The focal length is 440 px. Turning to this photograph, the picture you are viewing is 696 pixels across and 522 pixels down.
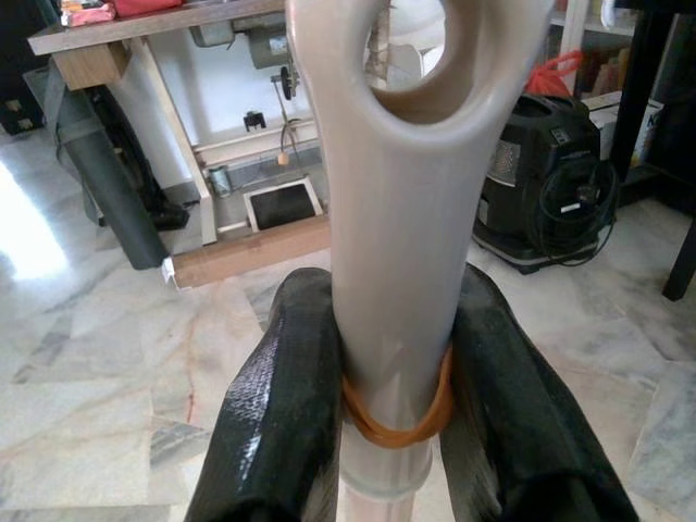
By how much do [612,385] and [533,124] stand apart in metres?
0.604

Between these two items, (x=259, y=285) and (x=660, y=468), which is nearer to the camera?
(x=660, y=468)

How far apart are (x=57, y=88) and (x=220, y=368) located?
81.0 cm

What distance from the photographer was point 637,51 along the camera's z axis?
3.436ft

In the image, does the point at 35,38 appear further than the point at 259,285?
No

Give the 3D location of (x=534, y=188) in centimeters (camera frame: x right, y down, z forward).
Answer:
(43.2, -16.8, 105.2)

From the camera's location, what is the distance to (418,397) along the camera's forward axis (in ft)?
0.248

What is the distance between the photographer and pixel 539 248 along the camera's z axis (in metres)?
1.087

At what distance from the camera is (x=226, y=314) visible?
120.4 cm

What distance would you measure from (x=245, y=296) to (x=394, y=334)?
1.231 metres

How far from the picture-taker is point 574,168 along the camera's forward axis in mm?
1006

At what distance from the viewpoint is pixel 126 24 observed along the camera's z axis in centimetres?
101.7

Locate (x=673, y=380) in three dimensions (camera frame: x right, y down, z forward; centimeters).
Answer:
(65.8, 24.9, 90.5)

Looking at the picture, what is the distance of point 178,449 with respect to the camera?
92.0 centimetres

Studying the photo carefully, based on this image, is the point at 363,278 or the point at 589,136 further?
the point at 589,136

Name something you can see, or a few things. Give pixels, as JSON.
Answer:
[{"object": "cream broom handle", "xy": [397, 218]}]

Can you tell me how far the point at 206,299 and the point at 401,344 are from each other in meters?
1.273

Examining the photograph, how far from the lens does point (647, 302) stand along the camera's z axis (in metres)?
1.058
